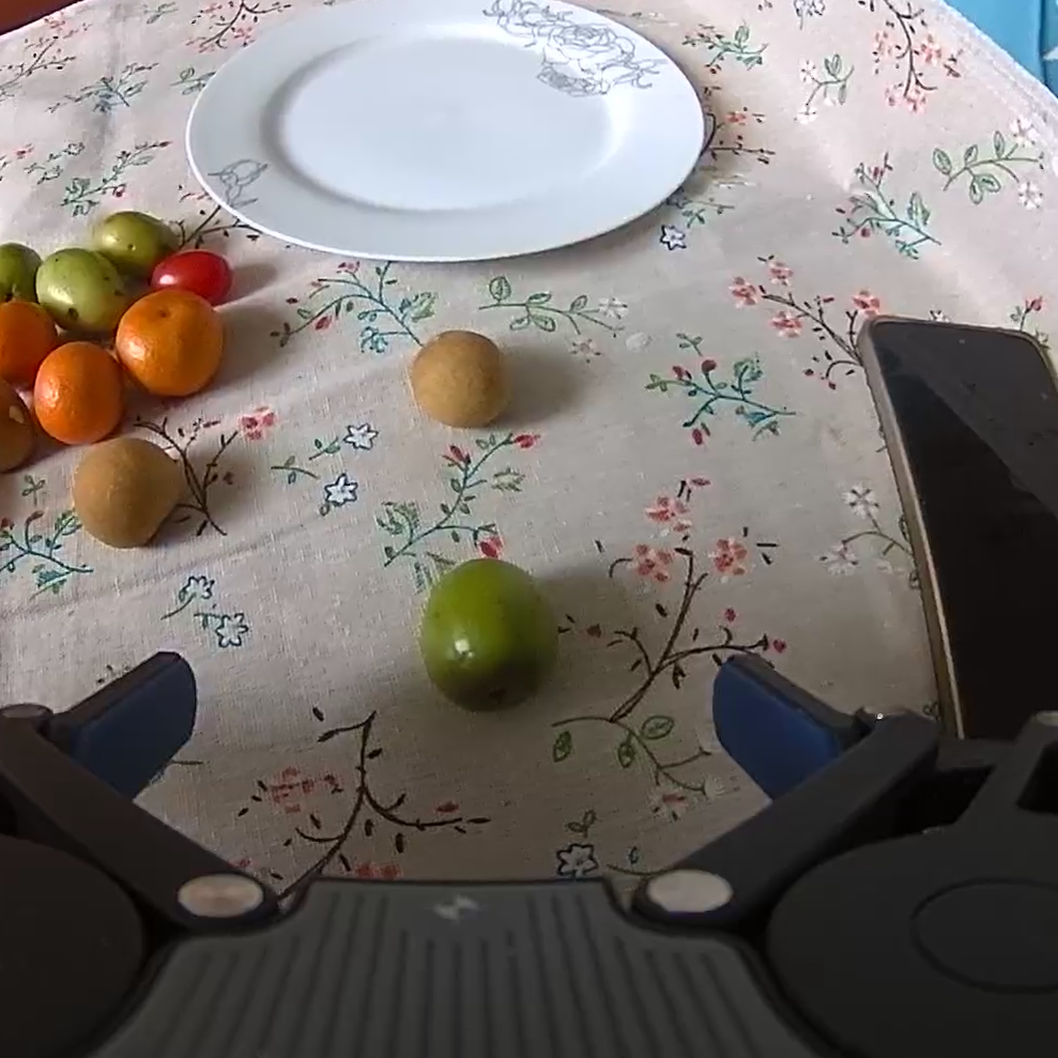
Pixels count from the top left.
proximity winner the plate vs the lone green fruit: the lone green fruit
the lone green fruit width estimate: 2.8 cm
